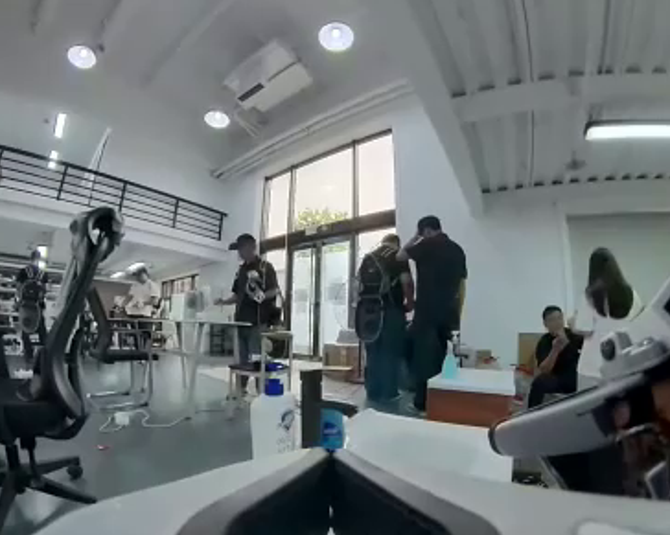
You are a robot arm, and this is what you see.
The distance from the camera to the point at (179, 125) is 226 inches.
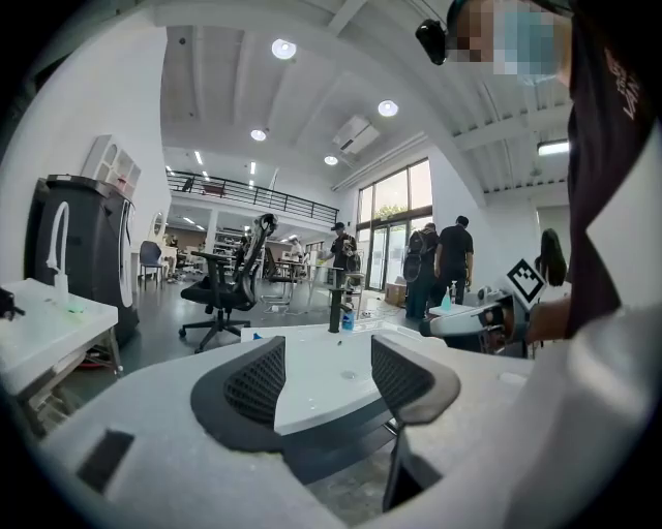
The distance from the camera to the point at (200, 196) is 163 inches.
